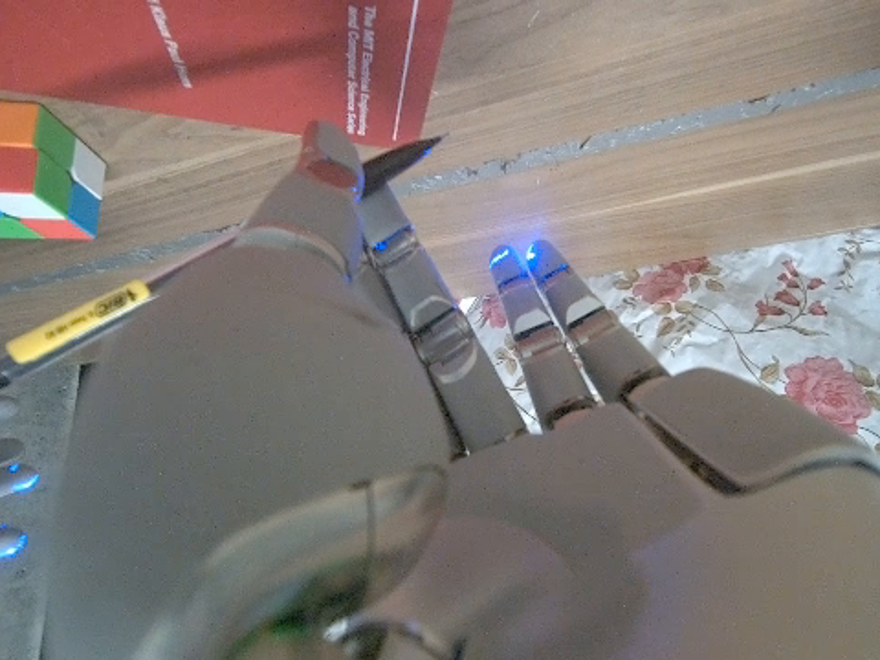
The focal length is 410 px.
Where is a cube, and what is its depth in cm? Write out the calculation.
Position in the image: (10, 165)
Edge pixels: (5, 238), (15, 102)
Apparent span = √((15 − 5)² + (238 − 102)²) = 136 px
Actual span ≈ 7.3 cm
Depth = focal length × actual span / apparent span = 410 × 7.3 / 136 = 22.0 cm
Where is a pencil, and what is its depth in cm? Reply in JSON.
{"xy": [101, 316], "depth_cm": 11.7}
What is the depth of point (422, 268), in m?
0.136
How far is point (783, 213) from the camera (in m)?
0.421
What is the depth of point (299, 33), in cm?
15.7
